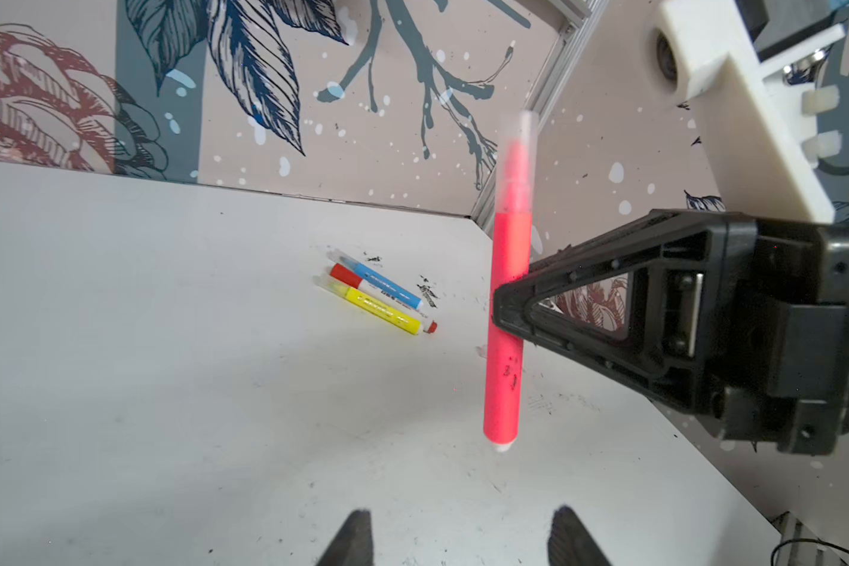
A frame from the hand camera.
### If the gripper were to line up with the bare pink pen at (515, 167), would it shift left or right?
Pretty sure it's right.

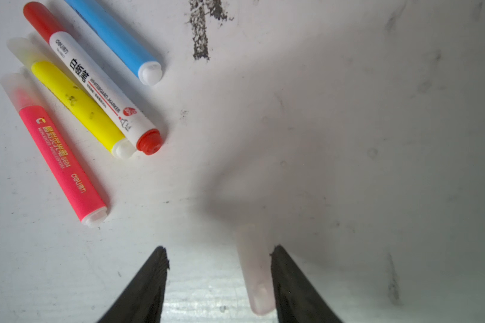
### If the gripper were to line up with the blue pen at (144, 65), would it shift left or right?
Pretty sure it's left.

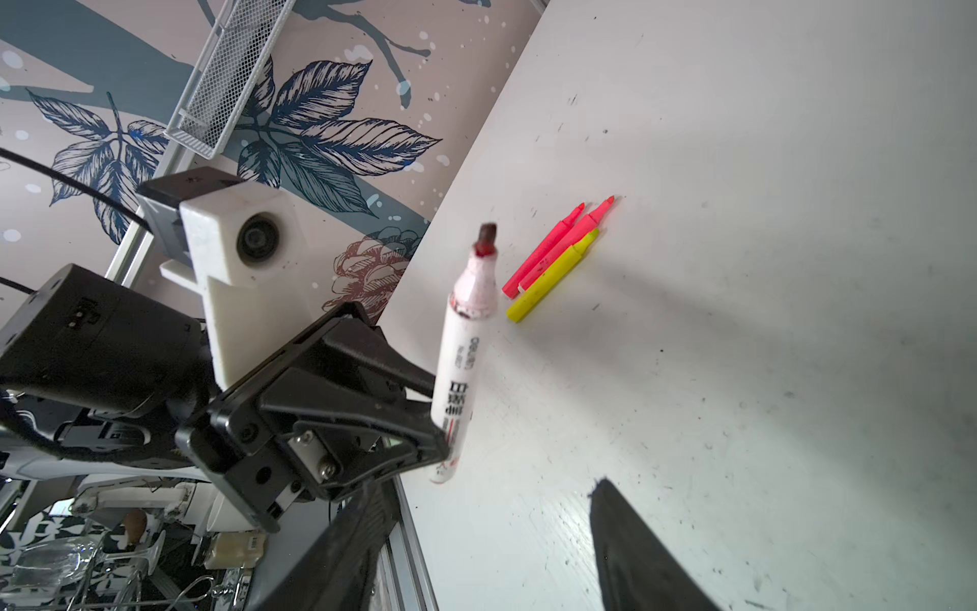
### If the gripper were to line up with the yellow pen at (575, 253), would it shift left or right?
Pretty sure it's right.

